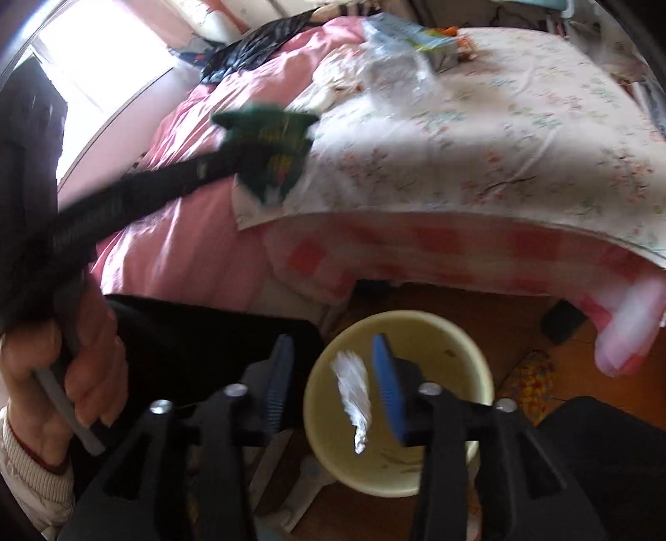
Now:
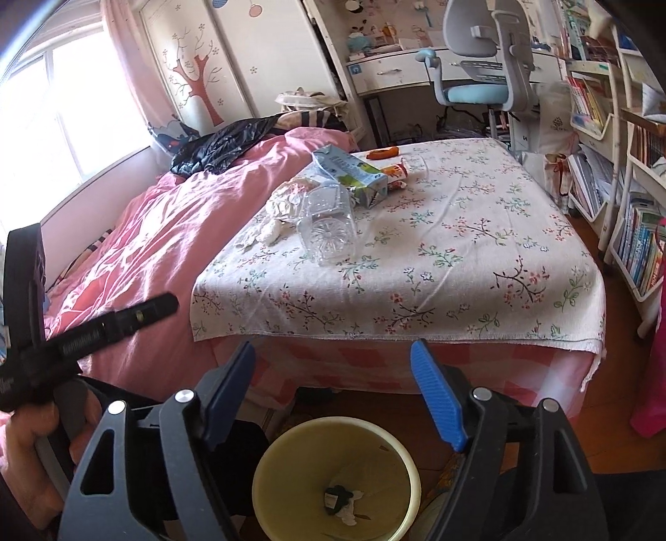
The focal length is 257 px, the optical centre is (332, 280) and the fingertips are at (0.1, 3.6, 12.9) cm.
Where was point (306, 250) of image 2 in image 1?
[370, 108]
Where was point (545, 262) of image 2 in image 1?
[648, 155]
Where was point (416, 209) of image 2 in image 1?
[494, 76]
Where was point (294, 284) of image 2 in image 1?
[360, 141]
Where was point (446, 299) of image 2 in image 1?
[550, 167]
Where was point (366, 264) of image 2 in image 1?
[449, 117]
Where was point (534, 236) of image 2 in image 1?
[629, 127]
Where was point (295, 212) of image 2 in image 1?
[351, 75]
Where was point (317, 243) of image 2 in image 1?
[385, 96]
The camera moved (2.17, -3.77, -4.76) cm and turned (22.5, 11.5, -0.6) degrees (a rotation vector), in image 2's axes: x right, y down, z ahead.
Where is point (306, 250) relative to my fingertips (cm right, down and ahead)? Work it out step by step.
Same point in image 1: (370, 108)
Lens distortion: too large to triangulate
Estimated depth ~ 28.4 cm
Right of the camera = (x - centre x) * depth / focal length = (306 - 332) * 28.4 / 257 = -2.9 cm
Down from the camera = (y - centre y) * depth / focal length = (250 - 280) * 28.4 / 257 = -3.3 cm
From the fingertips = (right, down, depth) - fingertips = (-2.9, -3.3, 28.4) - (0.1, 3.6, 12.9) = (-3.0, -6.9, 15.5) cm
Would closing now pinch that exact spot? no
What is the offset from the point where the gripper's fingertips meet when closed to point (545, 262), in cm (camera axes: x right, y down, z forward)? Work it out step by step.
Same point in image 1: (648, 155)
Lens distortion: too large to triangulate
Estimated depth ~ 16.7 cm
Right of the camera ~ 18.7 cm
Down from the camera ~ -1.6 cm
From the fingertips = (right, down, depth) - fingertips = (18.7, -1.6, 16.7) - (0.1, 3.6, 12.9) = (18.6, -5.2, 3.8) cm
Would closing now pinch that exact spot? no
